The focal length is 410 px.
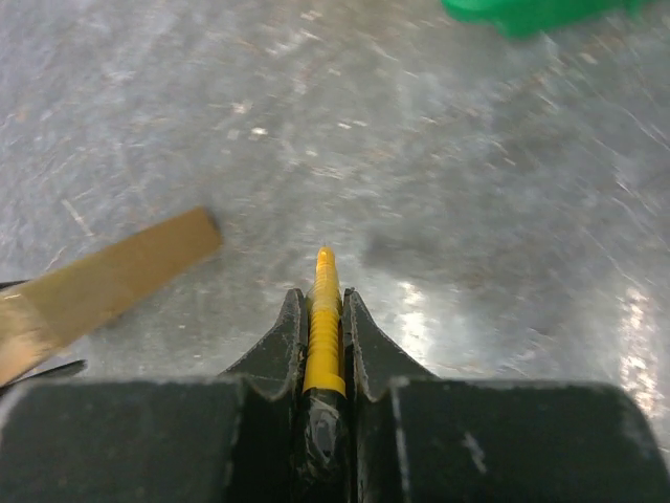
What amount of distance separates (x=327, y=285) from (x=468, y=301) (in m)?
0.09

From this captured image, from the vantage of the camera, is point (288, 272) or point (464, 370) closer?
point (464, 370)

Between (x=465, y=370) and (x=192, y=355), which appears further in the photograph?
(x=192, y=355)

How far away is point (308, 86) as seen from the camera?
24.7cm

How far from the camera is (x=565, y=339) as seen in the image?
0.18 m

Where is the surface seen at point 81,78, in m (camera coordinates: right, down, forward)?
(-0.237, -0.163, 0.380)

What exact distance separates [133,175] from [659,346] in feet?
1.18

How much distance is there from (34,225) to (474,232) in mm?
453

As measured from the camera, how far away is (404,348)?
8.54 inches

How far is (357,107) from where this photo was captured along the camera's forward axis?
230mm

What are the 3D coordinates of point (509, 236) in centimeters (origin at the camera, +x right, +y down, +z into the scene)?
(8.2, -0.7, 19.0)

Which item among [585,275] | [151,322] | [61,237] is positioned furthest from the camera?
[61,237]

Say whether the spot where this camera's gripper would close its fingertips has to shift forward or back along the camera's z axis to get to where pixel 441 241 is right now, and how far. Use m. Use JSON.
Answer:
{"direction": "forward", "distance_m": 0.057}

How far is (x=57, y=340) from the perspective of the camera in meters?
0.18

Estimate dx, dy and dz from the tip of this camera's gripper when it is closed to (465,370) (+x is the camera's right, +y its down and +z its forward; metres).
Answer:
(0.067, 0.040, 0.051)

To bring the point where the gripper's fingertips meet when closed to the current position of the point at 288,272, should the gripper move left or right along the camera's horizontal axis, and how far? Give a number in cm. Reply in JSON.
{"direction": "left", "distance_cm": 2.6}

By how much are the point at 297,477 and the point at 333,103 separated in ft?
0.68

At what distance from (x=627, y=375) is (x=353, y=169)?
0.16 metres

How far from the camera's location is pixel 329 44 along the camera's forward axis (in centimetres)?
23.9

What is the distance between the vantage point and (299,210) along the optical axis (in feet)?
0.82

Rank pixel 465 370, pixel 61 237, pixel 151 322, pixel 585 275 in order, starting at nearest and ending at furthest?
pixel 585 275 → pixel 465 370 → pixel 151 322 → pixel 61 237

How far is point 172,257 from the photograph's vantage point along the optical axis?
0.24 meters

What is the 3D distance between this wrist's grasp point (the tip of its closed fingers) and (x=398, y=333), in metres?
0.08

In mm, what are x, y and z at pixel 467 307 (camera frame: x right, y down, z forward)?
(66, 27, 200)

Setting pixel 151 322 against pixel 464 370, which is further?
pixel 151 322

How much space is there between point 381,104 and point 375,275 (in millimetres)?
93

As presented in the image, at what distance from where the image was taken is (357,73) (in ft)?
0.75
